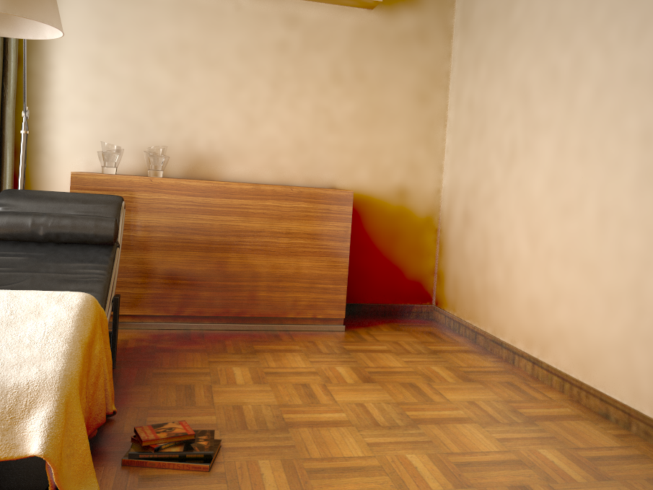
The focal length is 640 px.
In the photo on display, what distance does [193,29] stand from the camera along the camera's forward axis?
4102 mm

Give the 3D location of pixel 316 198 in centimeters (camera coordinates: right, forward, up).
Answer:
(-6, 396, 29)

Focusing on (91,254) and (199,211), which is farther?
(199,211)

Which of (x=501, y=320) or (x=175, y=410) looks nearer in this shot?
(x=175, y=410)

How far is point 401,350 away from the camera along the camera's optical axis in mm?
3733

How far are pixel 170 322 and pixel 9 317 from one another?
1.95m

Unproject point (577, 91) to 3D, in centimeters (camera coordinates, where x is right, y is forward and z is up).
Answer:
(123, 306, 75)

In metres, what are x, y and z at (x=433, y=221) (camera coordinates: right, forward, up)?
(0.78, 4.62, 0.17)

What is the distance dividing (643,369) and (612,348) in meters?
0.20

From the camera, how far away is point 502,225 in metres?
3.75

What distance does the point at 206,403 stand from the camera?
2.69 m

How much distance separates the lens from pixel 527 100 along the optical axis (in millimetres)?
3503

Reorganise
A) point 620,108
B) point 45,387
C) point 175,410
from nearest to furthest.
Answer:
1. point 45,387
2. point 175,410
3. point 620,108

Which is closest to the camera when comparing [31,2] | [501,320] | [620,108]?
[31,2]

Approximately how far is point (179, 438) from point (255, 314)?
1.82 metres

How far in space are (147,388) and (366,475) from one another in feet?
3.73

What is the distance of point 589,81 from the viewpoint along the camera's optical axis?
117 inches

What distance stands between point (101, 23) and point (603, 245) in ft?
10.6

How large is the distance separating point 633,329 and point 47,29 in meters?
2.63

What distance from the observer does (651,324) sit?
8.42 feet

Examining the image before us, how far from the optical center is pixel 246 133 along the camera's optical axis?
426 centimetres

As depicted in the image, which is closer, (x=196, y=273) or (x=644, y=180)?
(x=644, y=180)

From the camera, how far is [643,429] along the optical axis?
102 inches
